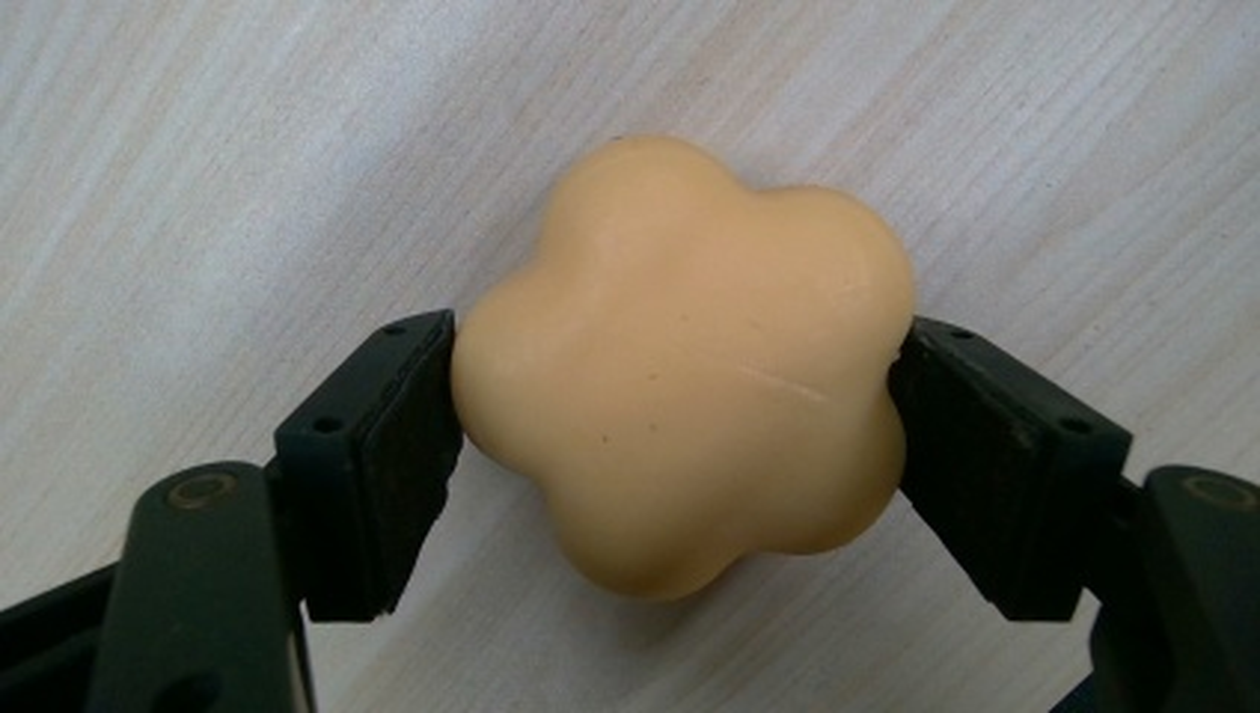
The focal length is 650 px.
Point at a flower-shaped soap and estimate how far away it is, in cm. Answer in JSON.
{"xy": [676, 355], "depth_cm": 7.5}
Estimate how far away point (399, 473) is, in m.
0.075
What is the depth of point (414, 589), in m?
0.123
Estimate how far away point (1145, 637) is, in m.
0.061
